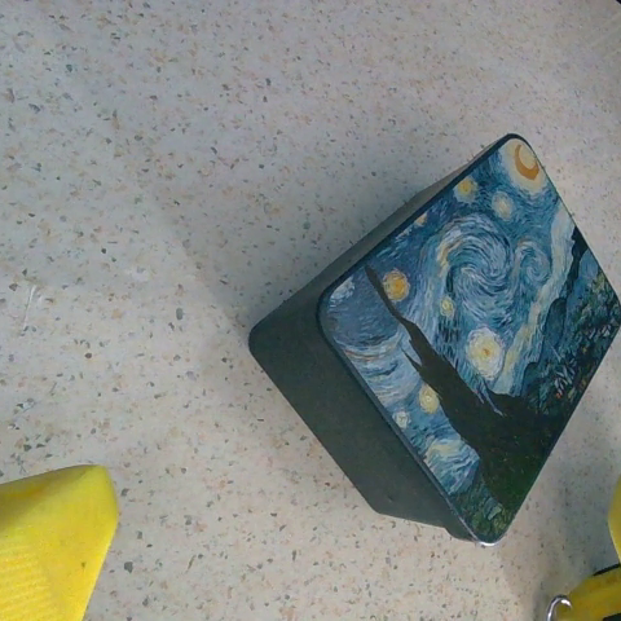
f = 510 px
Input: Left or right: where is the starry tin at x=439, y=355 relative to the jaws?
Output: Right.
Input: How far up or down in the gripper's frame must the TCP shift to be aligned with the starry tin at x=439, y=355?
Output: 3.9 centimetres down.
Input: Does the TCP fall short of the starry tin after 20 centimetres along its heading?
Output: No.
